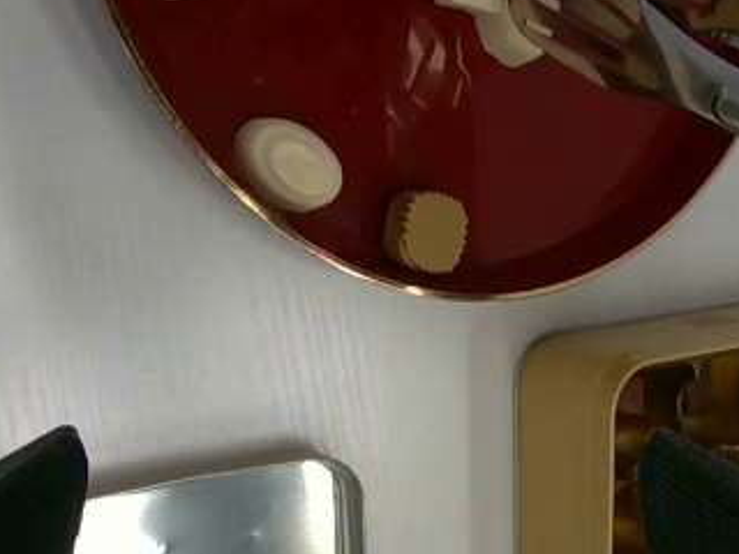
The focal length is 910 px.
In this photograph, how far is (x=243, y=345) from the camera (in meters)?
0.316

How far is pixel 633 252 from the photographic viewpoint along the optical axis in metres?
0.361

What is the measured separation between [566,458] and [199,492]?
141 mm

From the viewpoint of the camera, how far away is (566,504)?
1.150 feet

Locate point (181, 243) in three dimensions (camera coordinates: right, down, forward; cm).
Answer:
(-6.2, -1.1, 30.2)

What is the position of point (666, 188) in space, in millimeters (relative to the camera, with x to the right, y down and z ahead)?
(124, -37, 380)

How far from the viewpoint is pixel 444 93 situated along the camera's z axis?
13.40 inches

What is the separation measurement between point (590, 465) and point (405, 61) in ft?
0.538

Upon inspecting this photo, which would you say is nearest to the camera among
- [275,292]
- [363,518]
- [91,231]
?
[91,231]

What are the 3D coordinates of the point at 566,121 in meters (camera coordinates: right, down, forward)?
(0.079, -0.062, 0.368)

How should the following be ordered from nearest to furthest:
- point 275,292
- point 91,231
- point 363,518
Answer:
1. point 91,231
2. point 275,292
3. point 363,518

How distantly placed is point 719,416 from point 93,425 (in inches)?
9.77

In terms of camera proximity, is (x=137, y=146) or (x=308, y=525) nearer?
(x=137, y=146)

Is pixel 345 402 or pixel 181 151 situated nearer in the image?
pixel 181 151

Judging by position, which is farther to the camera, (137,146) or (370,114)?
(370,114)

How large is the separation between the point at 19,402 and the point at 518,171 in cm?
20.2

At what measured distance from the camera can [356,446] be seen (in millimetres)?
343

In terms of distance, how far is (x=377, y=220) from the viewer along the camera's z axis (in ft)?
1.083

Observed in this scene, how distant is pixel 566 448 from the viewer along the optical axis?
1.143 feet

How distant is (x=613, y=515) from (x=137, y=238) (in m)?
0.197

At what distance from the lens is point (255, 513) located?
322mm

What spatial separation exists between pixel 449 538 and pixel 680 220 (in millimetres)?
176

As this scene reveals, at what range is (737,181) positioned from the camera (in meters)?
0.423
